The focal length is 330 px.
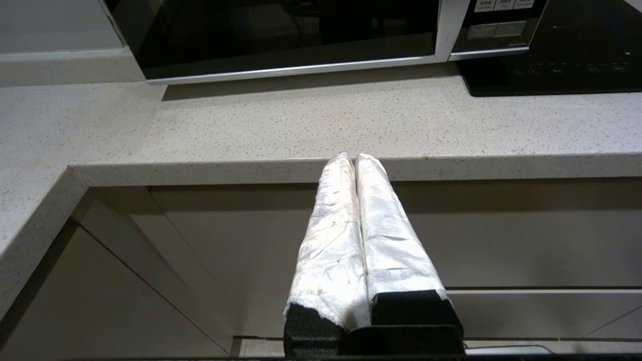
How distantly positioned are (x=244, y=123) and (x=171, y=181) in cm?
11.3

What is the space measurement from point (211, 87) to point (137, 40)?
0.328ft

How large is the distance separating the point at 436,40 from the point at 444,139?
0.129m

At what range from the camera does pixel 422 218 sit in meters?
0.445

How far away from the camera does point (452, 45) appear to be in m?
0.394

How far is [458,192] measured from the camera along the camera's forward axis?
1.304 feet

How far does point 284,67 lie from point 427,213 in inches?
10.50

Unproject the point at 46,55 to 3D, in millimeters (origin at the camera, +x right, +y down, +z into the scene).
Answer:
(-417, -198, 489)

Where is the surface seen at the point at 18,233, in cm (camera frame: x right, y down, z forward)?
(-30.4, 4.7, 32.4)

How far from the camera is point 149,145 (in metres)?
0.385

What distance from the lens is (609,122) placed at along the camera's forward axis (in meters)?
0.353

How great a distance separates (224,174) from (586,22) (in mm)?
578

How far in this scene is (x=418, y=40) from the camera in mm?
390

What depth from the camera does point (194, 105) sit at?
422mm

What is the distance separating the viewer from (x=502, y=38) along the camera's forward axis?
1.278 ft

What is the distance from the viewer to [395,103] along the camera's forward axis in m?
0.390

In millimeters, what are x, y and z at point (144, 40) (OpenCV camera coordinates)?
(-215, -177, 391)

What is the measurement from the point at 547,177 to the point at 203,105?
413mm
